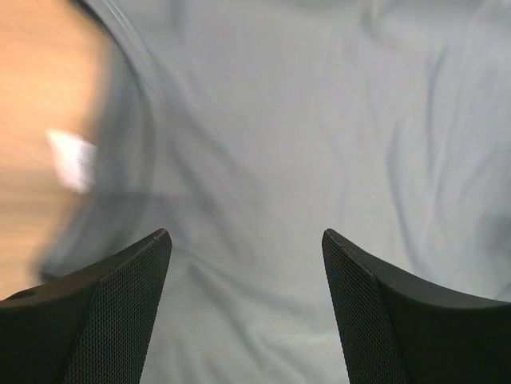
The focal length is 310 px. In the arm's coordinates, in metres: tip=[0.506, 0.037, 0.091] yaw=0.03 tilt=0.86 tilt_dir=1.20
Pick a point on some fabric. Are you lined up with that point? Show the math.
Fabric: pixel (263, 124)
Spot straight below the gripper: (205, 213)
Gap right in the image ≈ 0.042 m
Gap up in the image ≈ 0.061 m
Image right, in the arm's axes = (cos(yaw), sin(yaw)) = (cos(0.03), sin(0.03)) = (1.000, 0.030)
Image up, in the arm's axes = (-sin(yaw), cos(yaw)) = (-0.030, 1.000)
Move = gap right * image right + gap up * image up = 0.042 * (1.000, 0.030) + 0.061 * (-0.030, 1.000) = (0.040, 0.062) m
New position = tip + move = (0.506, 0.037) + (0.040, 0.062) = (0.546, 0.099) m
Length of the move = sqrt(0.040^2 + 0.062^2) = 0.074 m
Lined up (within 0.02 m)? 0.074 >= 0.02, so no
